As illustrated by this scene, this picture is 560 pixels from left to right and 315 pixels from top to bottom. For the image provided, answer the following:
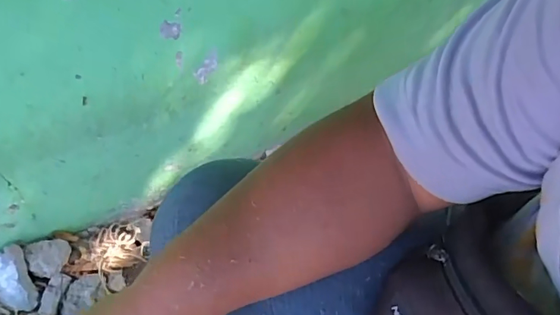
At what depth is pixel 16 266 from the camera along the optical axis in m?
0.79

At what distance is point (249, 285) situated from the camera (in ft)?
1.09

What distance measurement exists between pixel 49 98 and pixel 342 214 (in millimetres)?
480

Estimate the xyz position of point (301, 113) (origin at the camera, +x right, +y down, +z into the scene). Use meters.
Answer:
(0.039, -0.082, 0.885)

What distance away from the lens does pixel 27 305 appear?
0.79m

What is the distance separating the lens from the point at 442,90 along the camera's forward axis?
308 mm

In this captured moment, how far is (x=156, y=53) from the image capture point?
649 millimetres

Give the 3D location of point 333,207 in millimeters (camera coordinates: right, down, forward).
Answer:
(37, 35, 327)

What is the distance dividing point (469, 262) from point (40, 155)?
62.9 centimetres

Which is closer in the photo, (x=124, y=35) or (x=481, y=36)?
(x=481, y=36)

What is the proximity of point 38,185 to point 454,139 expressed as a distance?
0.65 meters

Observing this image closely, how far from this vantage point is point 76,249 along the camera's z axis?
0.84 metres

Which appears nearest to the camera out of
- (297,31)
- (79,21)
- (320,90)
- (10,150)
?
(79,21)

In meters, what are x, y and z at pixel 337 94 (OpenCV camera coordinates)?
(0.109, -0.119, 0.892)

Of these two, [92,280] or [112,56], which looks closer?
[112,56]

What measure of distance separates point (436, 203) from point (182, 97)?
1.595 feet

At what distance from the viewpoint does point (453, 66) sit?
30.4 centimetres

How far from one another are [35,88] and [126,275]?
38.1 cm

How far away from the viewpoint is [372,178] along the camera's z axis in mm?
325

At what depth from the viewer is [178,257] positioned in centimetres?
32.6

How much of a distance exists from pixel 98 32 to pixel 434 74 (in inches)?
17.15

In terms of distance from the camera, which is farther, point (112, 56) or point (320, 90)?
point (320, 90)

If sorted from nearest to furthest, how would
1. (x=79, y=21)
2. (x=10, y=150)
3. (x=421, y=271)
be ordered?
(x=421, y=271) < (x=79, y=21) < (x=10, y=150)
